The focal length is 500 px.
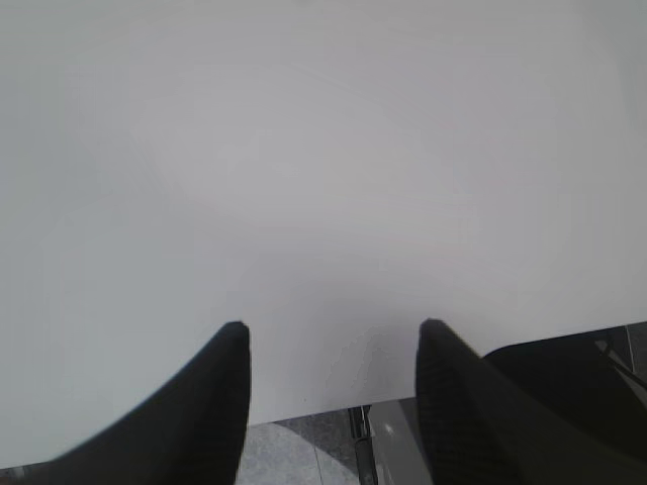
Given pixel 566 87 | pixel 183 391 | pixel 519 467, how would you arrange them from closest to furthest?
pixel 519 467 → pixel 183 391 → pixel 566 87

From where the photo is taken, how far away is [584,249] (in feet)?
1.173

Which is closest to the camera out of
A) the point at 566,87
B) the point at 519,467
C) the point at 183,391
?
the point at 519,467

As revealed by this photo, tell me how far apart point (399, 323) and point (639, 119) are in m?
0.222

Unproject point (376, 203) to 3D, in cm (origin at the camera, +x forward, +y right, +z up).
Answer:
(35.8, 3.8, 1.6)

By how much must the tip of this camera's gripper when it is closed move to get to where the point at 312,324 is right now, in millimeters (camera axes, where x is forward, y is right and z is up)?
(240, -10, -40)

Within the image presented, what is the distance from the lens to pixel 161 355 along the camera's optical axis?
1.179ft

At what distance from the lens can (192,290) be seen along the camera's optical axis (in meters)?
0.360

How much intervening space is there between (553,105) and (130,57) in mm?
302

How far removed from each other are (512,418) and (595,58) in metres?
0.354

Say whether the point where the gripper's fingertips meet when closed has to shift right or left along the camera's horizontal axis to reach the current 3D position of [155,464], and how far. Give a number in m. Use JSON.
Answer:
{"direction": "left", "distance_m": 0.024}

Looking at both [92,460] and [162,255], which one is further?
[162,255]

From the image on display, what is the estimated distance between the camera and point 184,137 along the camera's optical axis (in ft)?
1.174

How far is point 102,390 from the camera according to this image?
35.8 centimetres

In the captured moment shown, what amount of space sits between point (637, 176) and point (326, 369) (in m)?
0.261

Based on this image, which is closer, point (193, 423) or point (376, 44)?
point (193, 423)

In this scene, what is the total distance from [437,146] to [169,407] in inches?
12.12

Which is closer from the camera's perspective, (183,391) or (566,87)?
(183,391)

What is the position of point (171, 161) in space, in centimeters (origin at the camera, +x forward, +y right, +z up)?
(35.8, -10.9, 4.7)

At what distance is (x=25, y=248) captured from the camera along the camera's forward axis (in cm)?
35.9

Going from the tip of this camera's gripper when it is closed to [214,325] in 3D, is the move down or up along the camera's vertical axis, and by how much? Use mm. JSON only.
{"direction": "down", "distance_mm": 40}

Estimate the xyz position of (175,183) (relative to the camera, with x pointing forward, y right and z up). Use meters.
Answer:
(0.358, -0.106, 0.031)

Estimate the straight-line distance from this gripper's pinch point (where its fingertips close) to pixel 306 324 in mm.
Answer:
243

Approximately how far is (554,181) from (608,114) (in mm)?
60

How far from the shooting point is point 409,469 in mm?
800

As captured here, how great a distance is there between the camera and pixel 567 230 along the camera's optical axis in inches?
14.07

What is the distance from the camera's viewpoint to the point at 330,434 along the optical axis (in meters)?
1.201
